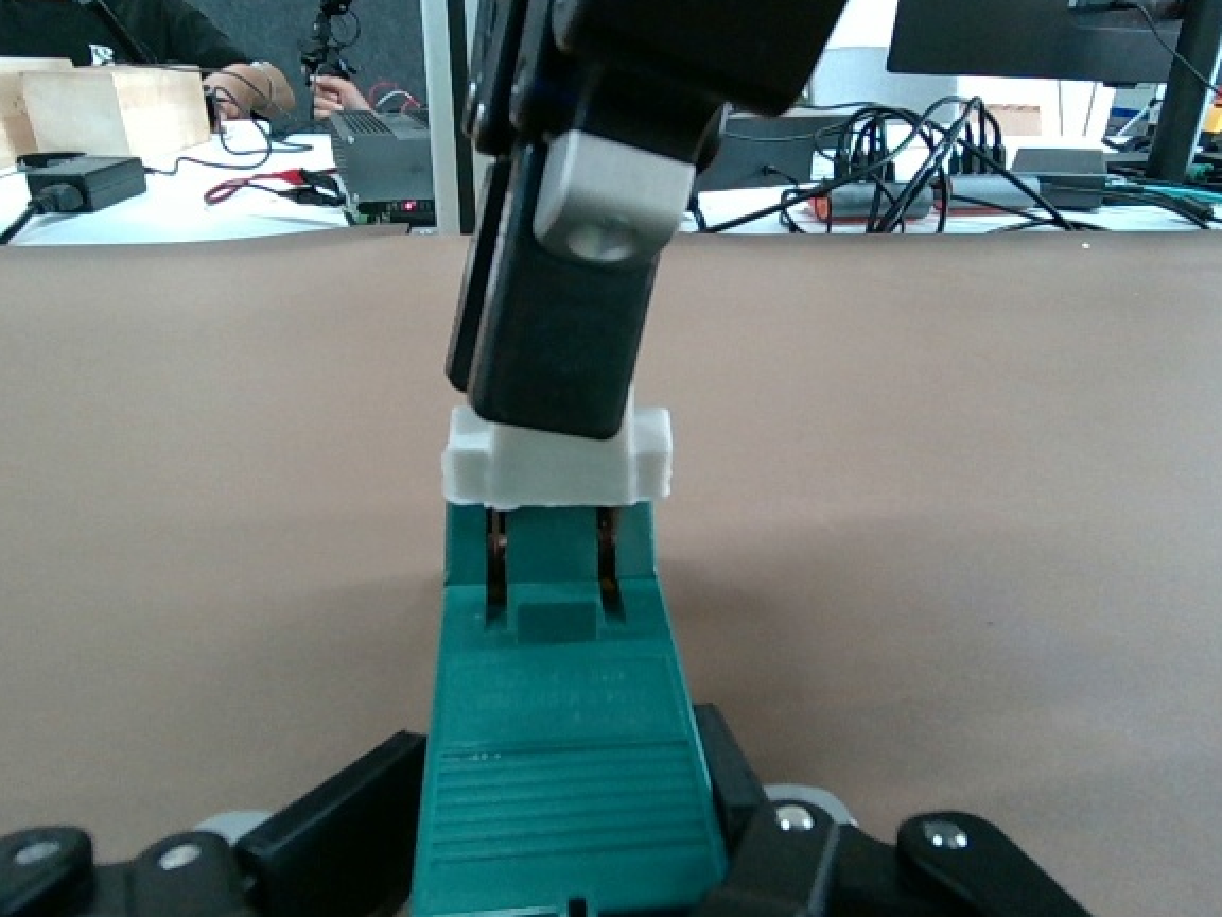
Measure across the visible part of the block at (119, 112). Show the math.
Actual size ≈ 19.0 cm
Edges: (28, 112), (206, 112)
Size in the image = 206 − 28 = 178 px
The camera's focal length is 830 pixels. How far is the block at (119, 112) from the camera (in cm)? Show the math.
Distance from the camera = focal length × actual size / size in the image = 830 × 19.0 / 178 = 88.6 cm
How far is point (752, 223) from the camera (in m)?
0.626
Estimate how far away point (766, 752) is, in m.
0.162
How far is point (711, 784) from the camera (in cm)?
12.4
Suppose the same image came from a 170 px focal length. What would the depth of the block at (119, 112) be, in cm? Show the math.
Distance from the camera = focal length × actual size / size in the image = 170 × 19.0 / 178 = 18.1 cm
